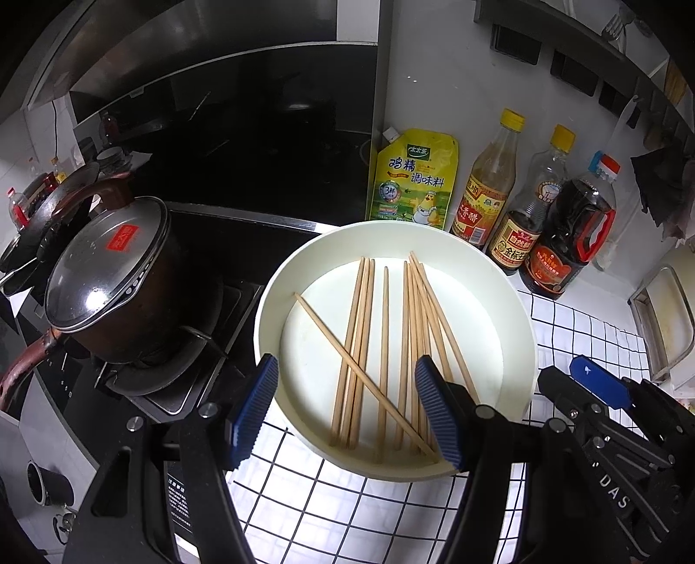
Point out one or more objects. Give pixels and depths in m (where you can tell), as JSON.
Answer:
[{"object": "black-and-white checked cloth", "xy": [348, 504], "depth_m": 0.200}, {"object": "white round bowl", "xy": [435, 238], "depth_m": 0.325}, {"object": "metal rack", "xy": [664, 320]}, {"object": "yellow seasoning pouch", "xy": [410, 181], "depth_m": 0.380}, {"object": "glass lid", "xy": [104, 268]}]

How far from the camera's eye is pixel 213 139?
34.8cm

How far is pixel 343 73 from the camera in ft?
0.756

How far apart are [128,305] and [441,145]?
0.433 metres

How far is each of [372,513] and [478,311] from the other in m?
0.268

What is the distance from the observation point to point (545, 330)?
0.319 metres

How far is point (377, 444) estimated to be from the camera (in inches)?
8.62

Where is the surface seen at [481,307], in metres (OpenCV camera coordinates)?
(0.177, 0.021, 0.317)

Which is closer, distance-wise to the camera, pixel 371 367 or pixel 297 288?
pixel 371 367

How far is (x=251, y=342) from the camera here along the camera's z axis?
307 millimetres

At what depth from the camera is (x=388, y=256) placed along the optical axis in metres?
0.357

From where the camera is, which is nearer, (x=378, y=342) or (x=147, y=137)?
(x=378, y=342)

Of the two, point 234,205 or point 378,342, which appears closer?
point 378,342

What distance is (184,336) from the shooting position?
0.255m

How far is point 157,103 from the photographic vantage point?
0.293 metres

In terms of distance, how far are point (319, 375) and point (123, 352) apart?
21.0cm

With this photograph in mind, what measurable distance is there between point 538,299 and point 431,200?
230mm

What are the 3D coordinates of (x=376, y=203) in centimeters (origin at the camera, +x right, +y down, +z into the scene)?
(4.8, -14.3, 41.5)
